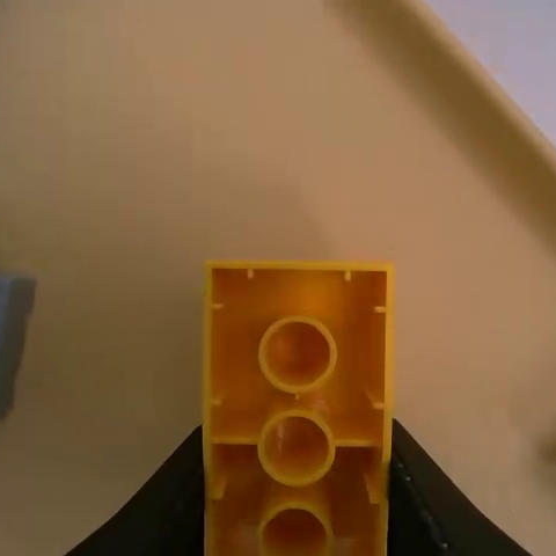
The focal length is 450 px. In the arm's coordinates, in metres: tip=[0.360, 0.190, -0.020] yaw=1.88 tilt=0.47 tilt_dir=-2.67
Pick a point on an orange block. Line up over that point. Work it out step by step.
Orange block: at (299, 377)
Spot straight below the gripper: (297, 446)
Offset right in the picture ≈ 0.001 m
Offset up in the picture ≈ 0.017 m
Picture right, in the arm's axes = (cos(yaw), sin(yaw)) = (cos(1.88), sin(1.88)) = (-0.304, 0.953)
Picture up, in the arm's axes = (-sin(yaw), cos(yaw)) = (-0.953, -0.304)
Move = offset right * picture right + offset up * picture up = 0.001 * (-0.304, 0.953) + 0.017 * (-0.953, -0.304) = (-0.017, -0.004) m
Target = tip + move = (0.360, 0.190) + (-0.017, -0.004) = (0.343, 0.186) m
Distance to move = sqrt((-0.017)^2 + (-0.004)^2) = 0.017 m
Lined up to begin with (within 0.02 m)? 0.017 < 0.02, so yes
